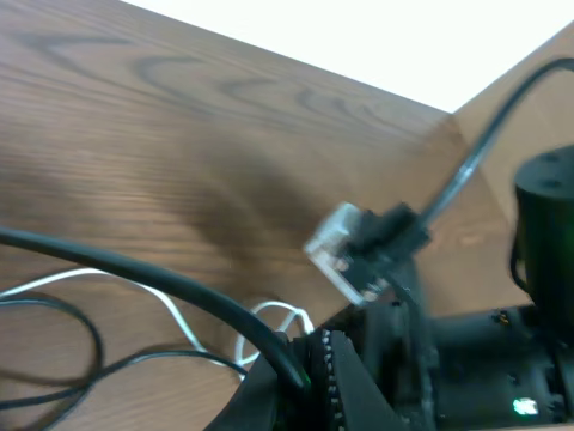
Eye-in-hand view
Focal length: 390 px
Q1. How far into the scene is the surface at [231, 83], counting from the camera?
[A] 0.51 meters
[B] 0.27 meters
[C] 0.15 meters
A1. A

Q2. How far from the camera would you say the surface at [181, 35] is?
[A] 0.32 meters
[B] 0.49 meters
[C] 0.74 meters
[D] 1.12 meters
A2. B

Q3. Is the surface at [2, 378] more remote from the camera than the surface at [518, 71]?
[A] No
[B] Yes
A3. A

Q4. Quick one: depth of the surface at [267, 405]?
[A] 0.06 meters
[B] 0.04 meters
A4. A

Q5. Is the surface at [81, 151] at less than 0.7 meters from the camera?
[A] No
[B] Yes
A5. B

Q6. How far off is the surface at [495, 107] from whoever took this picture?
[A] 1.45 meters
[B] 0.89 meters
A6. B

